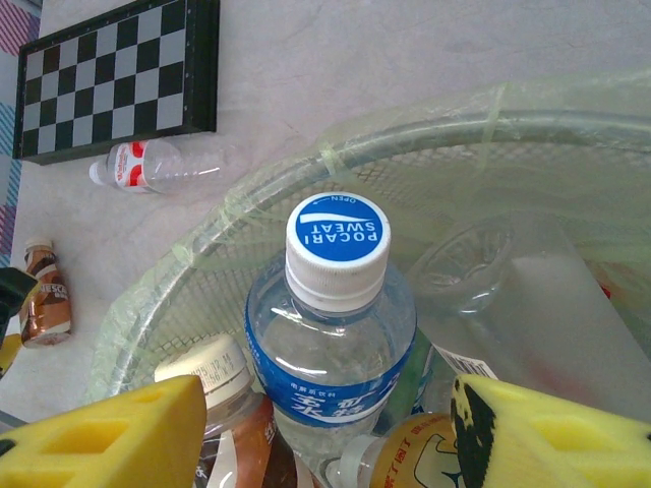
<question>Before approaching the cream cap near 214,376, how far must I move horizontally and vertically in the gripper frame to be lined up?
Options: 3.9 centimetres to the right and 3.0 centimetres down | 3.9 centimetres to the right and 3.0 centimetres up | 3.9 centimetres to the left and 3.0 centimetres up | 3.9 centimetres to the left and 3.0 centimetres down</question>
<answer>3.9 centimetres to the left and 3.0 centimetres down</answer>
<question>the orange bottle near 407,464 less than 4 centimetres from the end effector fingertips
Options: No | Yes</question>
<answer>No</answer>
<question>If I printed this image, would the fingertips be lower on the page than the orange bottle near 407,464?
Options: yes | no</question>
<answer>no</answer>
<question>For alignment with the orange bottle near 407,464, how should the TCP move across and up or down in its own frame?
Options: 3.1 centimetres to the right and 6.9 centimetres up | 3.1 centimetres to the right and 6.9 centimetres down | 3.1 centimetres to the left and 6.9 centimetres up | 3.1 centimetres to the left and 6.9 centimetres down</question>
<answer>3.1 centimetres to the right and 6.9 centimetres down</answer>
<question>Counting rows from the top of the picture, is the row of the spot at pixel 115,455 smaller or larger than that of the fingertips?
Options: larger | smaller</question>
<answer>larger</answer>
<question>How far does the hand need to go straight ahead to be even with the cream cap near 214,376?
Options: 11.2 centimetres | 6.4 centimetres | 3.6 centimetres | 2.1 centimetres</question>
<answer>3.6 centimetres</answer>
